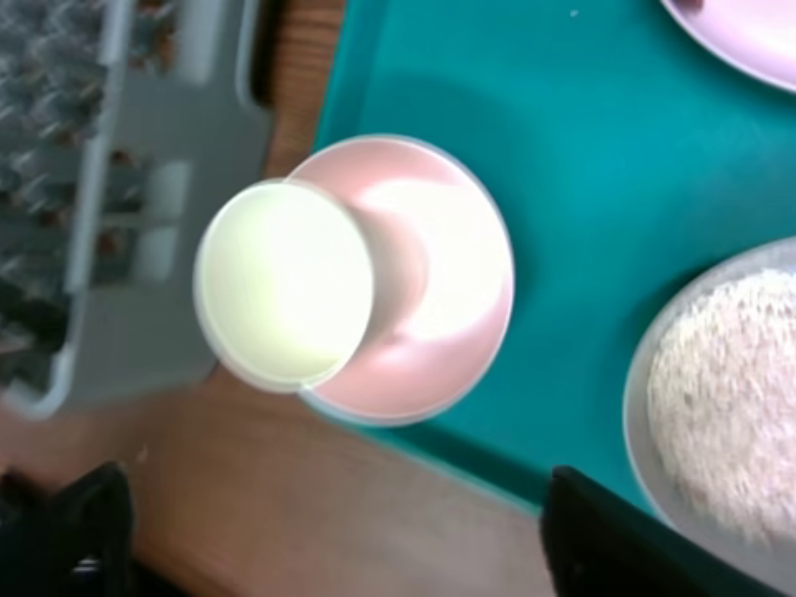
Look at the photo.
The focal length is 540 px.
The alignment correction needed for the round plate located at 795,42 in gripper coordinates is 16.1 centimeters right and 7.4 centimeters up.
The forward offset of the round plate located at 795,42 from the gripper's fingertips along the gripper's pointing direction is 13.7 centimeters.
